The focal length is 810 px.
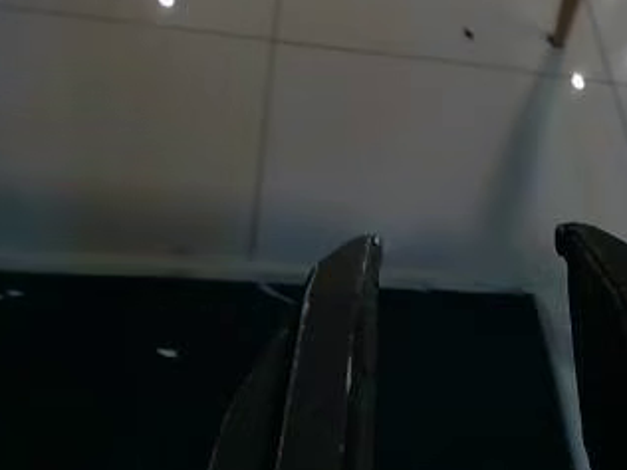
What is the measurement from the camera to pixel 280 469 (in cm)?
7.2

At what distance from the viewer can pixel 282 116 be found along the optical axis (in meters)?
1.091

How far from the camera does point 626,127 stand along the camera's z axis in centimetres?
115.0

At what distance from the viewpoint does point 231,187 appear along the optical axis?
1012 millimetres

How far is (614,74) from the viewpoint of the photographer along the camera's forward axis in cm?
122.2

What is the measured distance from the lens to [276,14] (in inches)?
47.79

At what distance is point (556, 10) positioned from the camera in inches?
51.24

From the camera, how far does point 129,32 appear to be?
1.154 metres

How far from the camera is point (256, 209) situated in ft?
3.273
